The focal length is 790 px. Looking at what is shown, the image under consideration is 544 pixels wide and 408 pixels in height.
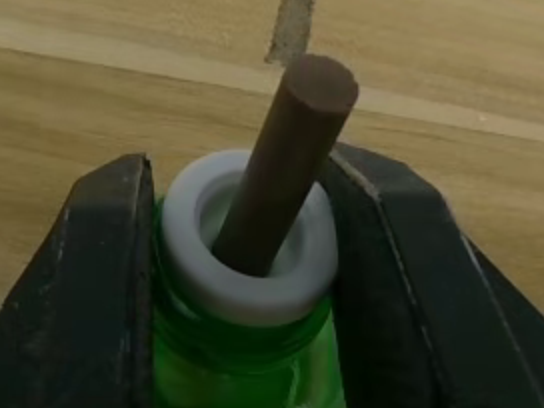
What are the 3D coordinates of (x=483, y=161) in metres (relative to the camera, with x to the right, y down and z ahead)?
(0.048, -0.010, 0.187)

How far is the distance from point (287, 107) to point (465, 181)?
0.117m

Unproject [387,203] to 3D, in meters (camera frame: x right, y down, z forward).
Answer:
(0.011, 0.000, 0.079)

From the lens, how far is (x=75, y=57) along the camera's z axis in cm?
17.3

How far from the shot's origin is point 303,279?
0.084 metres

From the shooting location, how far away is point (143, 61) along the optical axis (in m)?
0.178

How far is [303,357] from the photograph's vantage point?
9.4 cm

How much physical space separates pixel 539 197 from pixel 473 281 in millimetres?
117

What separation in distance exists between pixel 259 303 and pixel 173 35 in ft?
0.390

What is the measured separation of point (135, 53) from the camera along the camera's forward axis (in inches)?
7.04

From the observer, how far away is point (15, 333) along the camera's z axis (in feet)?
0.217

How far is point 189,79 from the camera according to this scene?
179 mm

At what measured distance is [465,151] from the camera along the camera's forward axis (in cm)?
18.7

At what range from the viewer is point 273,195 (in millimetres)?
77

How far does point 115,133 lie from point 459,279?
0.343 ft

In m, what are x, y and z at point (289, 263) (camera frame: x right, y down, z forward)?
(0.002, 0.006, 0.086)

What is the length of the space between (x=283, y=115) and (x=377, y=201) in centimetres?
1.4

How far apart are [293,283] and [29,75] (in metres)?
0.106
